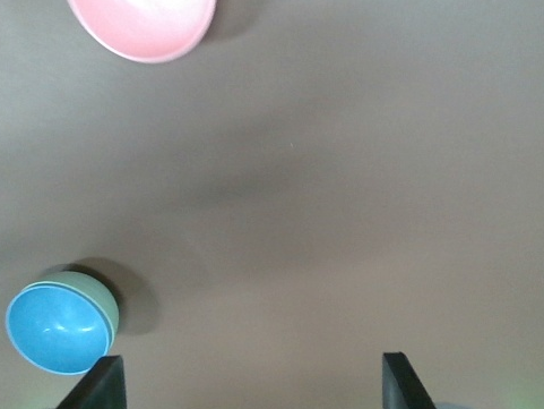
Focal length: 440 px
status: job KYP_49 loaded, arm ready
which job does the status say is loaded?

job KYP_49

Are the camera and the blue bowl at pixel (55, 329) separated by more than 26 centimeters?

yes

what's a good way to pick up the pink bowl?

pinch it gently by the rim

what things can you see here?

there's a pink bowl, a blue bowl stacked with a pale green one, and two dark gripper fingers on a grey surface.

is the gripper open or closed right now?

it's open, with a wide gap between the two fingers.

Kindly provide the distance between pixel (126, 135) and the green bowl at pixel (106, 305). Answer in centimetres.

approx. 22.4 centimeters

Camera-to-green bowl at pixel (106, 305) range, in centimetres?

approx. 56.7 centimeters

